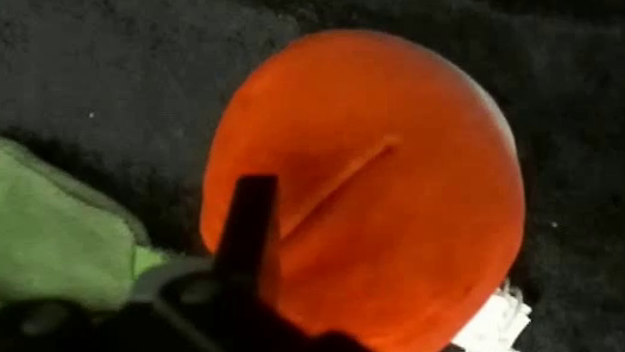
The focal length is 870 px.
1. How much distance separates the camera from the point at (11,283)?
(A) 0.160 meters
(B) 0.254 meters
B
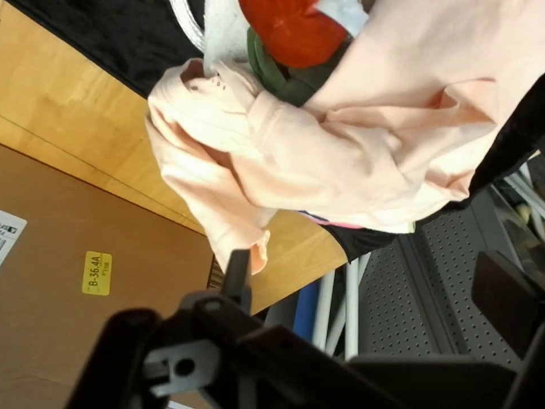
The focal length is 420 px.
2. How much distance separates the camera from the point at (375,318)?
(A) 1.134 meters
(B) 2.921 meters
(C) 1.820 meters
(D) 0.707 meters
A
